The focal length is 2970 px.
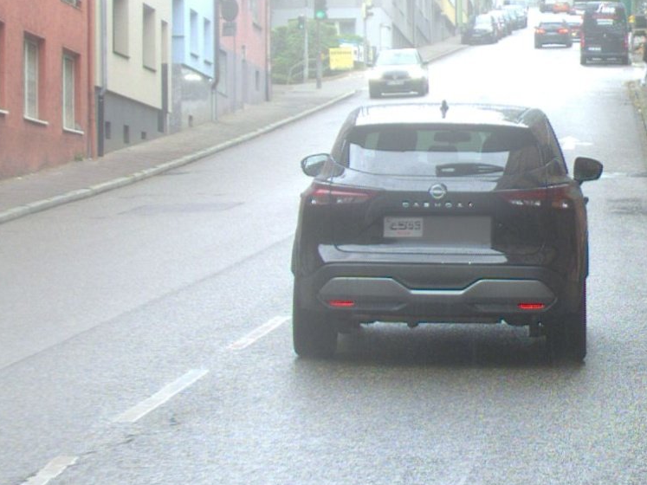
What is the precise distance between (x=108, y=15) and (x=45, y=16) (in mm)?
5893

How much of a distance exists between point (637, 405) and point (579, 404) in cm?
56

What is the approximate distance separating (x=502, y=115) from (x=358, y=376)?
1.81 m

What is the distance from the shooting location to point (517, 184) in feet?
57.0

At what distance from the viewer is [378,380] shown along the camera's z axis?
17.3m

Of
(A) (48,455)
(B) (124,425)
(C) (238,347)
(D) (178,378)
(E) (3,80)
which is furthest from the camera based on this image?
(E) (3,80)

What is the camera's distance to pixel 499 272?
17303 mm

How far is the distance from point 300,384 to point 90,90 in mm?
38308

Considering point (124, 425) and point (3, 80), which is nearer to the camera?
point (124, 425)

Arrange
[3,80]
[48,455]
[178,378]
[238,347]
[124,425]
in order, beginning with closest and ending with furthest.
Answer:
[48,455]
[124,425]
[178,378]
[238,347]
[3,80]

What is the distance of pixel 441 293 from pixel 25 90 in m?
32.4

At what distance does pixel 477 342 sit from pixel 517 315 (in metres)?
0.30

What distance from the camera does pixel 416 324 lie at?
690 inches

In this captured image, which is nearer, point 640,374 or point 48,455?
point 48,455

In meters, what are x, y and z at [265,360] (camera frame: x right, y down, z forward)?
(-0.35, 0.71, 18.04)

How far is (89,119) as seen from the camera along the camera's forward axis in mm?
54106

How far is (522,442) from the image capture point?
14376 millimetres

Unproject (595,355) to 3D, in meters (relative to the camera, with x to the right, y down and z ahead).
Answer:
(1.62, 0.67, 17.65)

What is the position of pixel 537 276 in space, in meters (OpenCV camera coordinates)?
(1.25, 0.20, 17.32)

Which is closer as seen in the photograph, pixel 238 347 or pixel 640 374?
pixel 640 374

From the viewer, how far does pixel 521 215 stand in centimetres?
1737

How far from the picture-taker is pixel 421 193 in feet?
56.9

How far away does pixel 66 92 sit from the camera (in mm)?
52614
